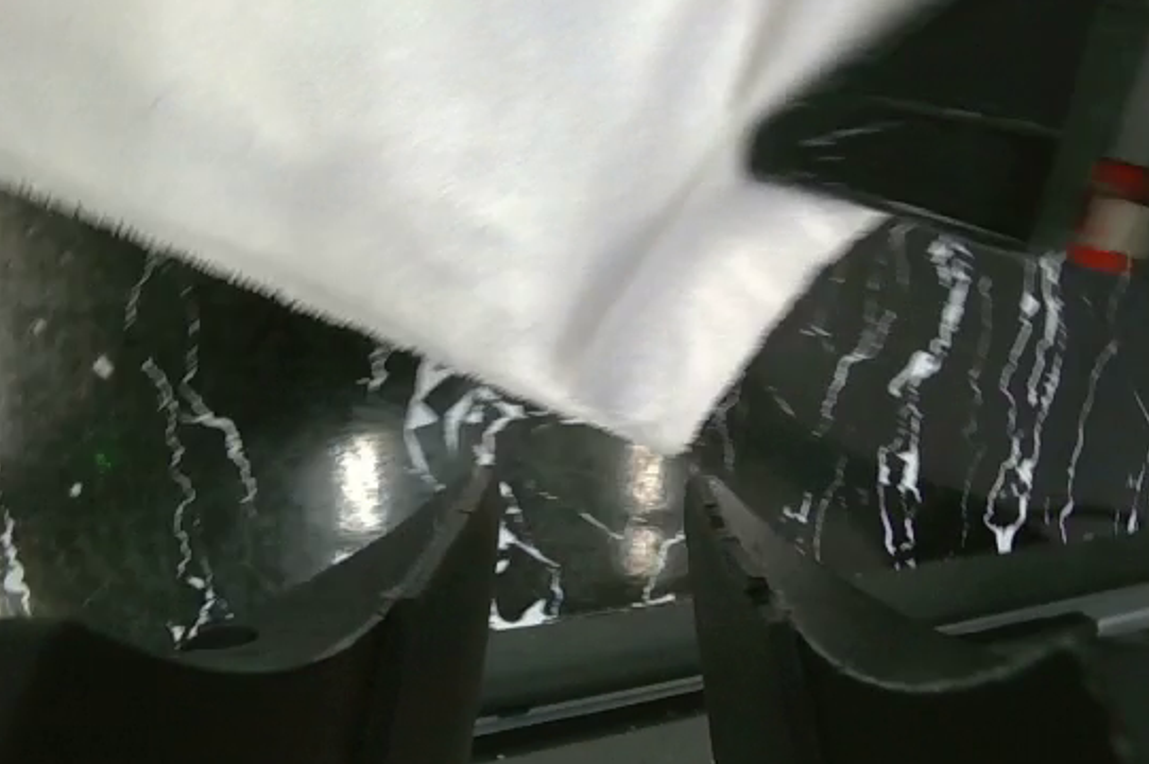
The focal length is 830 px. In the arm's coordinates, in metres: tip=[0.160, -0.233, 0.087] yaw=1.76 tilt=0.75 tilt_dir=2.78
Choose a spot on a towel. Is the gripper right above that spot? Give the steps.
Towel: at (444, 111)
Where the gripper would land: (452, 391)
Gap right in the image ≈ -0.004 m
Gap up in the image ≈ 0.072 m
Image right, in the arm's axes = (cos(yaw), sin(yaw)) = (cos(1.76), sin(1.76)) = (-0.188, 0.982)
Image up, in the arm's axes = (-sin(yaw), cos(yaw)) = (-0.982, -0.188)
Move = gap right × image right + gap up × image up = -0.004 × (-0.188, 0.982) + 0.072 × (-0.982, -0.188) = (-0.070, -0.017) m
New position = tip + move = (0.160, -0.233) + (-0.070, -0.017) = (0.090, -0.250) m
Distance to move = √((-0.070)² + (-0.017)²) = 0.072 m
Lined up (within 0.02 m)? 0.072 ≥ 0.02, so no
